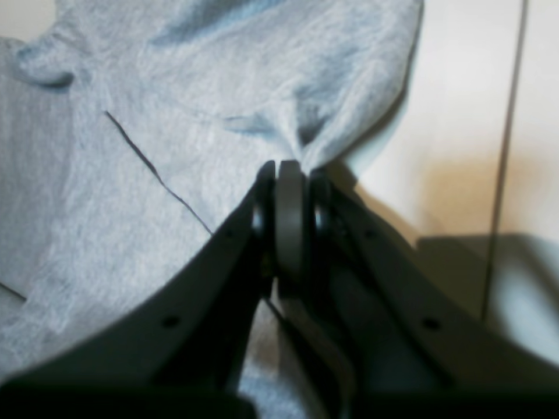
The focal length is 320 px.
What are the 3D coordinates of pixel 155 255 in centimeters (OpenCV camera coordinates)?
(-6.0, 2.2, 16.0)

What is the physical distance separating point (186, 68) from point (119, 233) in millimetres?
92

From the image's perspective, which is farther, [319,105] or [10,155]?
[10,155]

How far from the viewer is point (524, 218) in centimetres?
7.9

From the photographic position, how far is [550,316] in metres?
0.078

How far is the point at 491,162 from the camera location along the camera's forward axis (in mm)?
83

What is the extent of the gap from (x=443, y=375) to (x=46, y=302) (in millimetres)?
213

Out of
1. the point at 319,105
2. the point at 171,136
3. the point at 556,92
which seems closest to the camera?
the point at 556,92

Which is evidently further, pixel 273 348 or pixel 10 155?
pixel 10 155

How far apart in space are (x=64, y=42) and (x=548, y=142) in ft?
0.757

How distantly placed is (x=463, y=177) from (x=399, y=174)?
18 millimetres

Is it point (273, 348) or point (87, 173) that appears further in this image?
point (87, 173)

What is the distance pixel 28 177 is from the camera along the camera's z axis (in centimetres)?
22.3

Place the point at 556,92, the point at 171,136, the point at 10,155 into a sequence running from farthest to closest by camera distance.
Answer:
the point at 10,155
the point at 171,136
the point at 556,92

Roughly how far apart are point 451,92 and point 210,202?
90 mm

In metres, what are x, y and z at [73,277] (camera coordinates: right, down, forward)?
(-0.119, 0.040, 0.193)

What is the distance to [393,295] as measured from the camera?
62mm

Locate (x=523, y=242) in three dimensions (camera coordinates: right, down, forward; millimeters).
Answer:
(65, 9, 80)

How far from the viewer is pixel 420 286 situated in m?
0.065

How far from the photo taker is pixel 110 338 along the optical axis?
2.16 inches

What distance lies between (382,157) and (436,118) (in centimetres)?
1.9

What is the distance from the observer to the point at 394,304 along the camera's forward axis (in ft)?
0.197

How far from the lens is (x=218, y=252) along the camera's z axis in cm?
7.7
